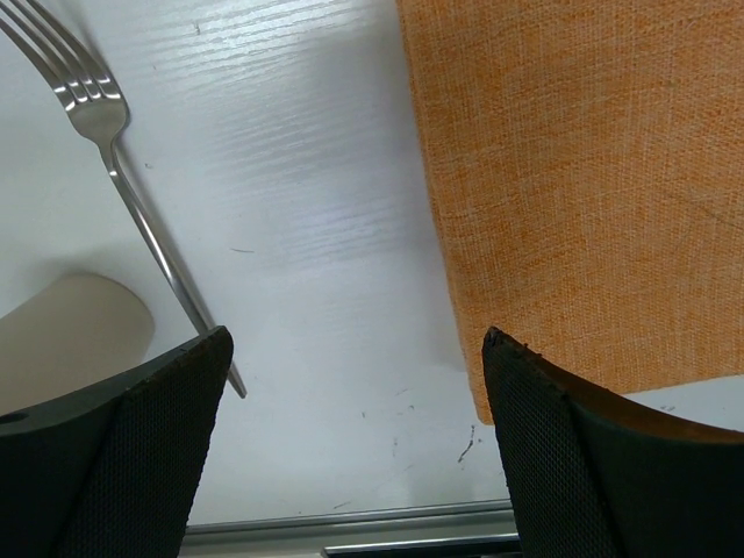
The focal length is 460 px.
Input: Turned upside down, would this picture show the silver metal fork located at <88, 93> on the gripper's left?
[a] no [b] yes
Output: a
Input: If every pixel's y were replaced by height minus y, which side would the orange woven cloth located at <579, 121> land on, left or right?
[a] left [b] right
Output: b
